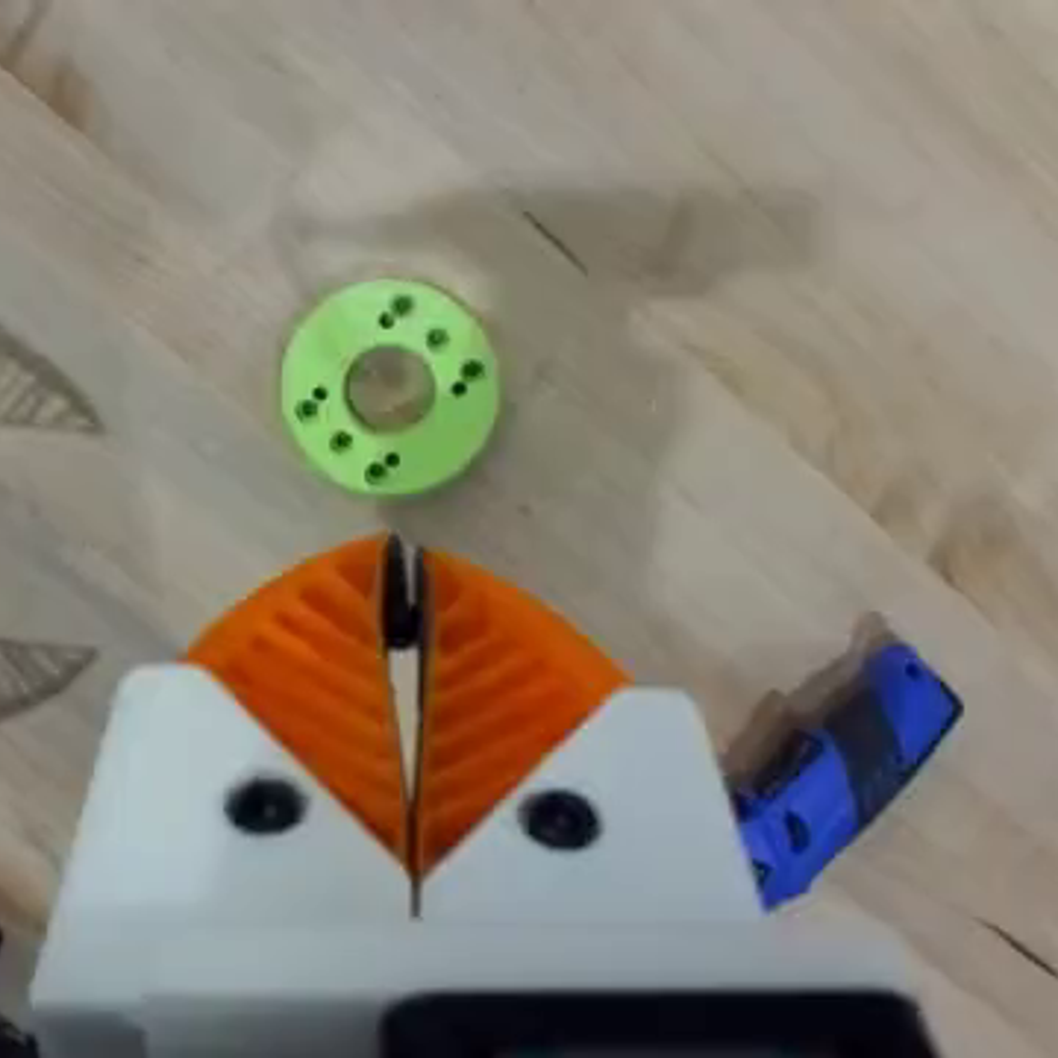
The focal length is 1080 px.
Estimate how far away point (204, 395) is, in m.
0.463
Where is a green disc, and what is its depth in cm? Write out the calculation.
Position in the image: (392, 368)
Edges: (283, 387), (498, 387)
Size in pixels = 498 - 283 = 215 px
Real size: about 8.9 cm
Distance from the camera = focal length * real size / size in pixels = 1080 * 8.9 / 215 = 44.7 cm
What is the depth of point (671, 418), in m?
0.465
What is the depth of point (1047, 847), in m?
0.521
